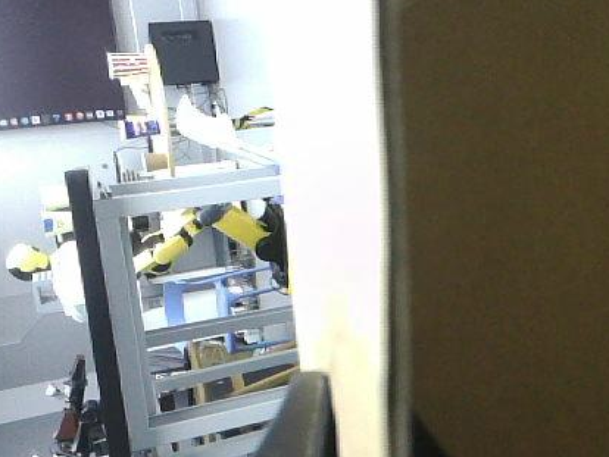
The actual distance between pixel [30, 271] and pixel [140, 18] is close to 1.54 m.
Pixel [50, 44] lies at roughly 3.95 m from the camera.
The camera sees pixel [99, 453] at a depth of 1.79 m.
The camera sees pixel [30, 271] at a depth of 3.42 m.
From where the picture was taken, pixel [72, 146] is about 4.07 m away.
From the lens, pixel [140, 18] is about 4.07 m away.
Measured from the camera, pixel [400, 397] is 0.09 m away.
